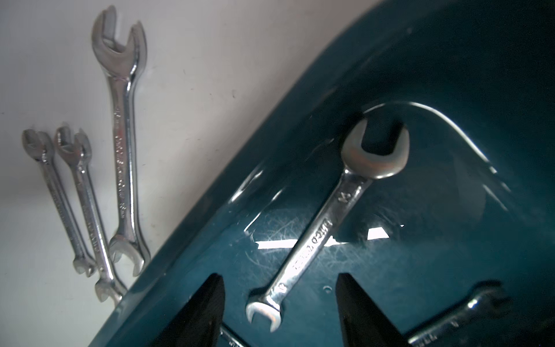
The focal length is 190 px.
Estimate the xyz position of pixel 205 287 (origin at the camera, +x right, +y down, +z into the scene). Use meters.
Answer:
(-0.030, 0.045, 0.081)

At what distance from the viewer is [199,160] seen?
0.123m

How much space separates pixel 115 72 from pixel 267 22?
101 millimetres

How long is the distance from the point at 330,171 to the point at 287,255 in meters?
0.057

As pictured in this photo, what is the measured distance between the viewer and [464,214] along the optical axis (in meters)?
0.096

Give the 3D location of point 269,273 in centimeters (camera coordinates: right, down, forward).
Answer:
(-0.6, 6.3, 12.9)

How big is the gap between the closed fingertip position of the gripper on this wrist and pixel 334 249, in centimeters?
3.9

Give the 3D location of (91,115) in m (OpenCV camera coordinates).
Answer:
(-0.129, -0.036, 0.133)

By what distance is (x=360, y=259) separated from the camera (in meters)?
0.114

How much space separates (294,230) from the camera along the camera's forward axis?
118 mm

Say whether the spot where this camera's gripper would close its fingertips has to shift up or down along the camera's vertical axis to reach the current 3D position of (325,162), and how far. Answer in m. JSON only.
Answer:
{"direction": "up", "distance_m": 0.055}

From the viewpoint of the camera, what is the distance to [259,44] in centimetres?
9.8

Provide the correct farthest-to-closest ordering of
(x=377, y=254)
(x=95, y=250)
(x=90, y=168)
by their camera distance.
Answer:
(x=95, y=250) > (x=90, y=168) > (x=377, y=254)

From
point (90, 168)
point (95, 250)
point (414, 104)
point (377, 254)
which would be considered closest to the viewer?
point (414, 104)

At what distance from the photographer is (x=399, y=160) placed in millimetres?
91

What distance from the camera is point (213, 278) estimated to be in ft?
0.285

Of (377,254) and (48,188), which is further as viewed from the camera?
(48,188)

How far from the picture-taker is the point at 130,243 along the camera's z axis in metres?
0.157

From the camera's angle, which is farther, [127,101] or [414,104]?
[127,101]

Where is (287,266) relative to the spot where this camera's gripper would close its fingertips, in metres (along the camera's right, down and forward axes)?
(0.005, 0.006, 0.029)

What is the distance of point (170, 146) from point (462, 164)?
0.159 m

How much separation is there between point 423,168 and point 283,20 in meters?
0.095

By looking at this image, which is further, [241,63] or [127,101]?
[127,101]

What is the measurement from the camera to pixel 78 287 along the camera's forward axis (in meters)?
0.188

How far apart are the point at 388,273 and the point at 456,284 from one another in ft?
0.113

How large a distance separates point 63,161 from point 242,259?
0.516 ft

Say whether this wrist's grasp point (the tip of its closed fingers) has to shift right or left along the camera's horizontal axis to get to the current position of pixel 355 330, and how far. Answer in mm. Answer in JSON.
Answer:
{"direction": "right", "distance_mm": 29}
